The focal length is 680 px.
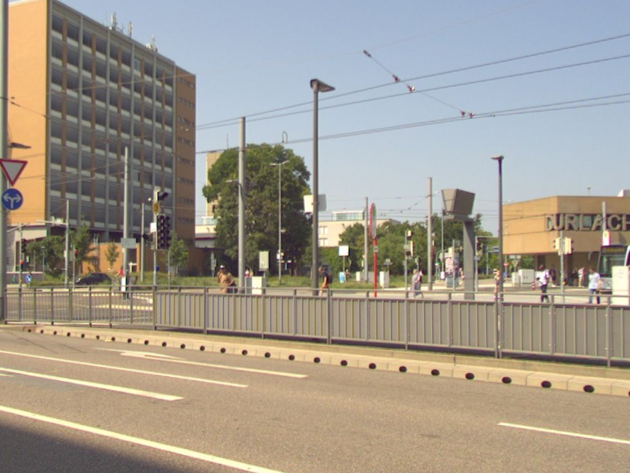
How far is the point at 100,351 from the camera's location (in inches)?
470

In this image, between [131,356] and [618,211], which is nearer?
[131,356]

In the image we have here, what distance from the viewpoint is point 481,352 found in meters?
11.1

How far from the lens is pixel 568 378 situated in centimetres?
960

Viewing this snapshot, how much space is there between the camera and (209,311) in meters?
13.4

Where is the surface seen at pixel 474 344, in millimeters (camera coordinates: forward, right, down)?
(10771, 2351, 1584)

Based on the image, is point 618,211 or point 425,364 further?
point 618,211

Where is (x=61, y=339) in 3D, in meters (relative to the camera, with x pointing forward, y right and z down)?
(14.21, -5.49, 2.19)

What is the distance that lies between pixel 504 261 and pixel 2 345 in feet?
48.1

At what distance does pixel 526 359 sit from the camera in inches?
409

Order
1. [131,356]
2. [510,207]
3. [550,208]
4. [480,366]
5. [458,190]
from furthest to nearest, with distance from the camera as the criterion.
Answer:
1. [510,207]
2. [550,208]
3. [458,190]
4. [131,356]
5. [480,366]

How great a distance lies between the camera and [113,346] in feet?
42.8

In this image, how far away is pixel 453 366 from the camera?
1058cm

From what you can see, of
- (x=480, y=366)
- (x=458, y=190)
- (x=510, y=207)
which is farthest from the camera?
(x=510, y=207)

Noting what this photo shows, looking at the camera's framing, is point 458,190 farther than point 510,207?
No

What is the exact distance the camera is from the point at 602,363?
10.0m

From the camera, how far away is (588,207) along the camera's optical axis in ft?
204

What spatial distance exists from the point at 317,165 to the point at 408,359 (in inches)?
148

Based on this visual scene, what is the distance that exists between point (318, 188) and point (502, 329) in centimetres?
395

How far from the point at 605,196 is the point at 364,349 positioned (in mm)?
56440

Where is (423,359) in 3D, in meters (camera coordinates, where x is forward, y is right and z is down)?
(10.99, 1.64, 1.85)

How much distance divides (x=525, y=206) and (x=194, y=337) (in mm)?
56884

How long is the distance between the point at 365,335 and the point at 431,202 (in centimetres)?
3415
